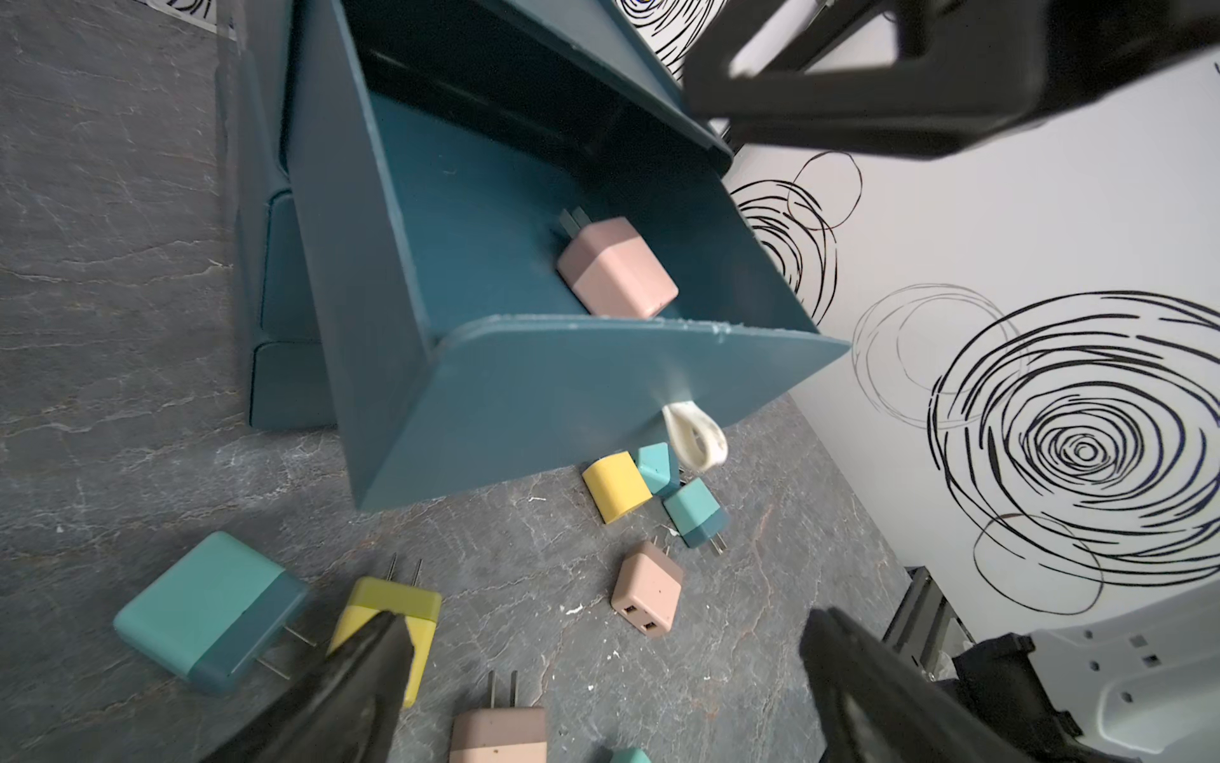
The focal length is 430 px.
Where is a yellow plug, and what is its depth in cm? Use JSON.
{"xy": [396, 598], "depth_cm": 20.4}
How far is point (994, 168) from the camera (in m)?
0.566
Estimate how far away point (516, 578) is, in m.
0.271
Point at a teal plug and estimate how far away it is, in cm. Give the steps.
Location: (205, 614)
Edges: (168, 569), (260, 653)
Size in the image = sqrt((260 - 168)^2 + (653 - 569)^2) = 125 px
True size: about 4.7 cm
Distance from the camera = focal length * true size / size in the image = 430 * 4.7 / 125 = 16.2 cm
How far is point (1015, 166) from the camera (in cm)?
55.1
